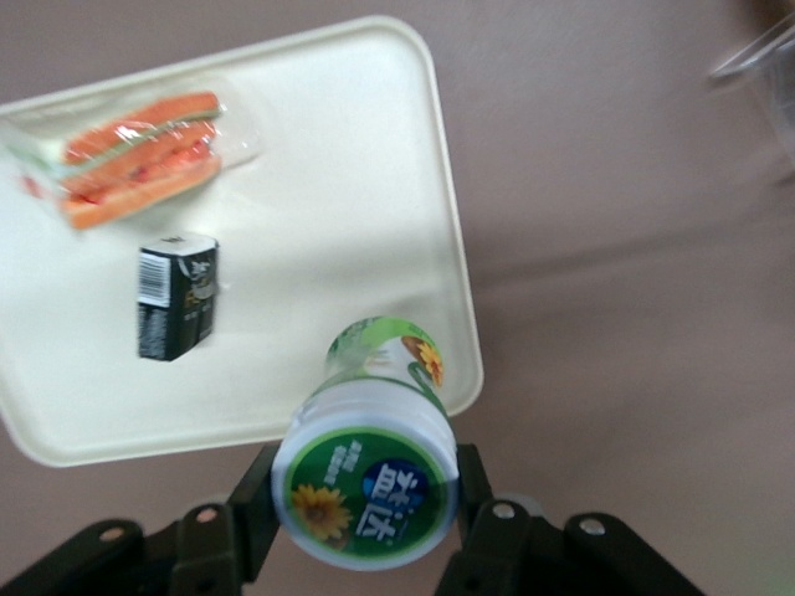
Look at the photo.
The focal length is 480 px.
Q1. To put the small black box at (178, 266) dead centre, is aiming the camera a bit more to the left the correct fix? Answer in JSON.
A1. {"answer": "yes"}

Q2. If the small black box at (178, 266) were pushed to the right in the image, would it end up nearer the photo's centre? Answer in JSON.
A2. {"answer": "yes"}

